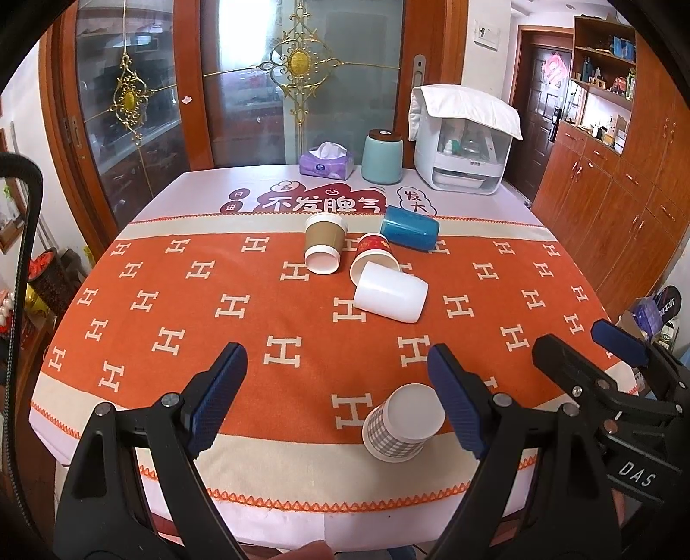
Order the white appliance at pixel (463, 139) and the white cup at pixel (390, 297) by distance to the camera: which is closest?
the white cup

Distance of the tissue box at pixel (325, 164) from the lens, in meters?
0.681 m

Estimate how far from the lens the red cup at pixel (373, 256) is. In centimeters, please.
37.0 cm

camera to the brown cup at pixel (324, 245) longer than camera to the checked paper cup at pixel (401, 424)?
yep

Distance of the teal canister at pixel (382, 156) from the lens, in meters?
0.640 m

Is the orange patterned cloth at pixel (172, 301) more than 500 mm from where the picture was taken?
nope

